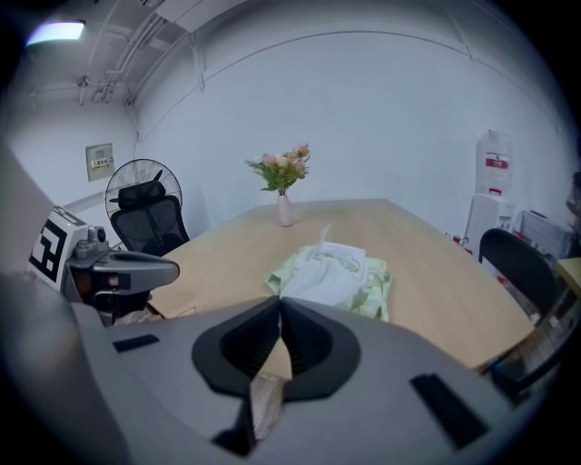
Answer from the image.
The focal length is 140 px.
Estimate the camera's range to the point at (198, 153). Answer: around 113.6 centimeters
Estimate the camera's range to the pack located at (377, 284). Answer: around 14.5 centimeters
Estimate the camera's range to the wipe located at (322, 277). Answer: around 15.5 centimeters
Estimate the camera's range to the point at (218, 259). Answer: around 37.3 centimeters
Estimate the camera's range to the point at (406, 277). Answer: around 20.1 centimeters
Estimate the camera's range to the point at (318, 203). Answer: around 87.2 centimeters
